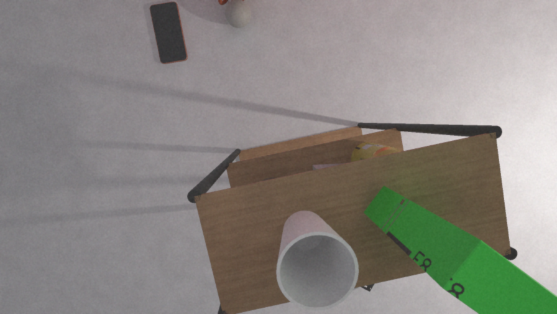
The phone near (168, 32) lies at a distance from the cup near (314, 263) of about 30 inches.
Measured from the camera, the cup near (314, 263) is 14 inches away.
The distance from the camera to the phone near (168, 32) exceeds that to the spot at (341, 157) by 9 inches.
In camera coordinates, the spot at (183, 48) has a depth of 35 inches.
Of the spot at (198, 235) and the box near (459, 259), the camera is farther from the spot at (198, 235).
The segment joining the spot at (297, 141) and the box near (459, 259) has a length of 28 inches.
